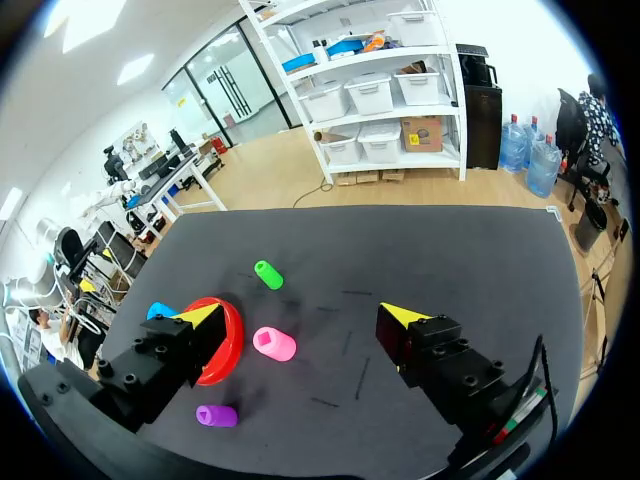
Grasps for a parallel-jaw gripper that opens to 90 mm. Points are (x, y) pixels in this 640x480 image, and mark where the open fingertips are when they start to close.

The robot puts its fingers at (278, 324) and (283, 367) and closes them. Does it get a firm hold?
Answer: Yes

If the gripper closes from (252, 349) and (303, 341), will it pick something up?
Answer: Yes

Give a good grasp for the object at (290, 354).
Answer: [[268, 363], [286, 326]]

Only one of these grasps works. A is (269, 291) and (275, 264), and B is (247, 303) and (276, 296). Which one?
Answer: A

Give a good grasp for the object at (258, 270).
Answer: [[261, 287], [281, 267]]

